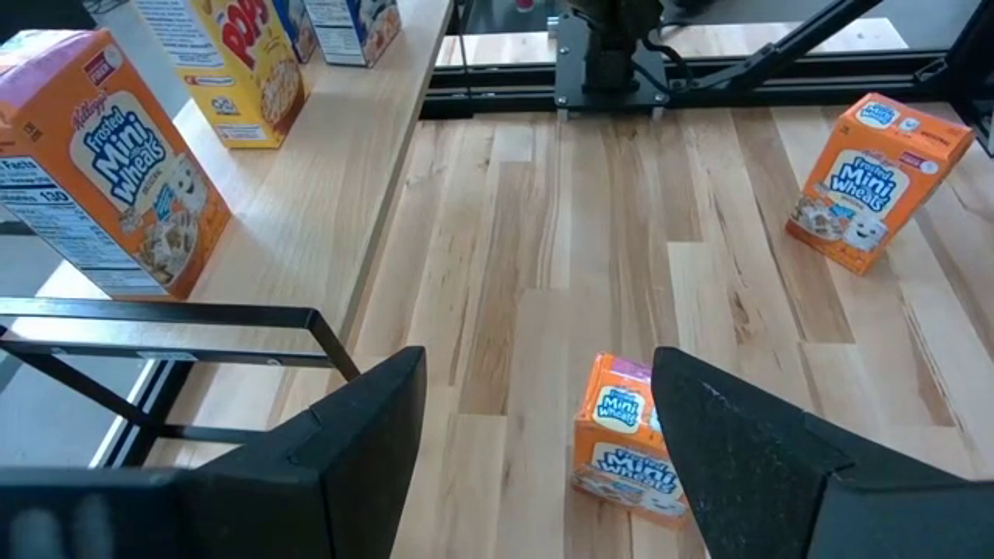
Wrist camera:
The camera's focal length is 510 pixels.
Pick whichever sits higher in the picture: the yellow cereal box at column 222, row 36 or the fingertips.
The yellow cereal box at column 222, row 36.

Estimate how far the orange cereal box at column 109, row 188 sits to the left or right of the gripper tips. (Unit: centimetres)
19.1 cm to the left.

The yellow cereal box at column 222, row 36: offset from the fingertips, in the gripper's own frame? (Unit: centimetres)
17.7 cm to the left, then 9.3 cm up, then 23.3 cm forward.

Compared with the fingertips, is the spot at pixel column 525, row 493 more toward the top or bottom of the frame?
Bottom.

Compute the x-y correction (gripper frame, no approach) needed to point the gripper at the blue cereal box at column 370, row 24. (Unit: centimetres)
11.7 cm to the left, then 11.5 cm up.

